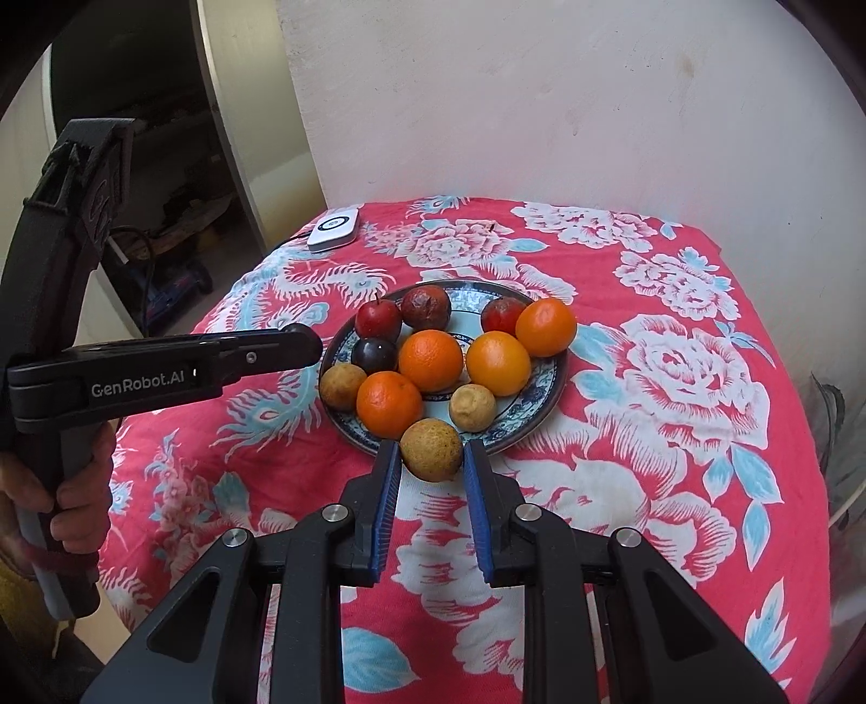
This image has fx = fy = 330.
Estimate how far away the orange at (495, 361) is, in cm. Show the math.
Real span ≈ 3.5 cm
Edges: (469, 346), (528, 380)
Span in the image = √((528 - 469)² + (380 - 346)²) = 68 px
Depth = focal length × real span / span in the image = 330 × 3.5 / 68 = 17.0 cm
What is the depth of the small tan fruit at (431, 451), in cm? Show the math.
Real span ≈ 2.4 cm
Edges: (424, 418), (438, 481)
Span in the image = √((438 - 424)² + (481 - 418)²) = 65 px
Depth = focal length × real span / span in the image = 330 × 2.4 / 65 = 12.2 cm
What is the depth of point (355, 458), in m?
0.168
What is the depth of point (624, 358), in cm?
18.9
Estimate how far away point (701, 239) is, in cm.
29.5
